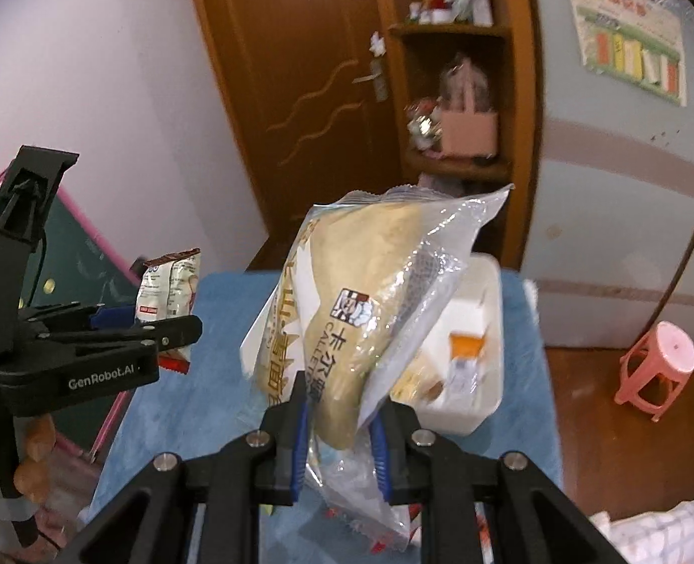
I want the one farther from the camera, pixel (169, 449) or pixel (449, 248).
pixel (169, 449)
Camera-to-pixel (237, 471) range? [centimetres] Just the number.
5.9
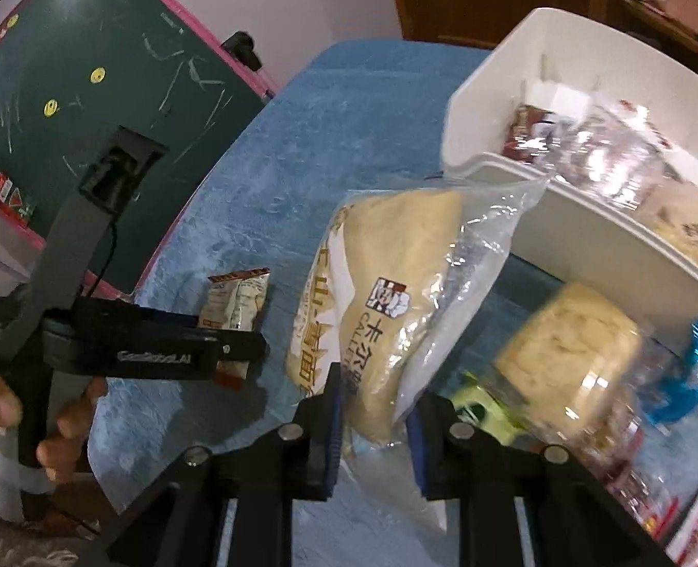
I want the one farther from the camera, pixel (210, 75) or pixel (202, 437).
pixel (210, 75)
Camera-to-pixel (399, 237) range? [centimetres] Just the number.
10.8
